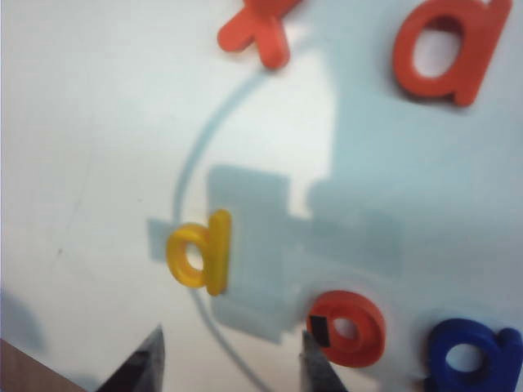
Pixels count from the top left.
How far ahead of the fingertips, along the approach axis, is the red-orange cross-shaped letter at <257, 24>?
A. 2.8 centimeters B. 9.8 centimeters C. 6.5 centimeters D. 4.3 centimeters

D

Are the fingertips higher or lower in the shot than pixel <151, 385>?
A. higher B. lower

A

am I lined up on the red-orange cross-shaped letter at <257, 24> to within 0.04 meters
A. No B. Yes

A

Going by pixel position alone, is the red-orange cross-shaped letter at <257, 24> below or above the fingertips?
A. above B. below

A

